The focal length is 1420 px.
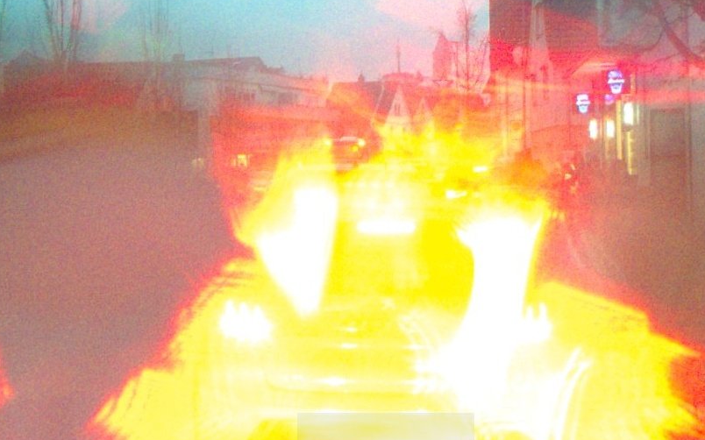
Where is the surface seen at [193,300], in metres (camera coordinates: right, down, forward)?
(-0.68, 0.33, 6.12)

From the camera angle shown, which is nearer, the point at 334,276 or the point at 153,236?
the point at 334,276

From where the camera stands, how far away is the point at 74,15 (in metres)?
30.9

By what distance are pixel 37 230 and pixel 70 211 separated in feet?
13.4

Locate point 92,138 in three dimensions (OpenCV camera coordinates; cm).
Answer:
(-1321, -398, 7224)

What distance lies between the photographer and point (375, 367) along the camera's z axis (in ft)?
19.5

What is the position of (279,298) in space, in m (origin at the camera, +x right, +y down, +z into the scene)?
(-0.31, 0.32, 6.04)

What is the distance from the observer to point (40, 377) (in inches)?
433

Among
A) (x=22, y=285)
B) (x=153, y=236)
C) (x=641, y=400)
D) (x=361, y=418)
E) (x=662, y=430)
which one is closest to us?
(x=361, y=418)

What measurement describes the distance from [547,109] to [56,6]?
996 inches

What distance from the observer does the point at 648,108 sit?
29321mm

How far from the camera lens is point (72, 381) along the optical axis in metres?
10.8

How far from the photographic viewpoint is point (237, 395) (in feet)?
19.7

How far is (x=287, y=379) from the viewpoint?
599 cm

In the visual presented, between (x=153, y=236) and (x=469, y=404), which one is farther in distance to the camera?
(x=153, y=236)

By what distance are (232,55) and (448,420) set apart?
7308cm

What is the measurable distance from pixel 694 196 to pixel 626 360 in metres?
14.1

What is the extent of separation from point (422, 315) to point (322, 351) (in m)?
0.44

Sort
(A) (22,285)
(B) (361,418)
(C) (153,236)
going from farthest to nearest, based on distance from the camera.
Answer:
(C) (153,236) > (A) (22,285) > (B) (361,418)

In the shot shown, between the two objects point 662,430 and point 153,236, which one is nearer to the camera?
point 662,430

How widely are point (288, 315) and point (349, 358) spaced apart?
0.35 m

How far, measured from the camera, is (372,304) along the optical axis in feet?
19.5

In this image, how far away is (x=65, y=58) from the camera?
3101 centimetres
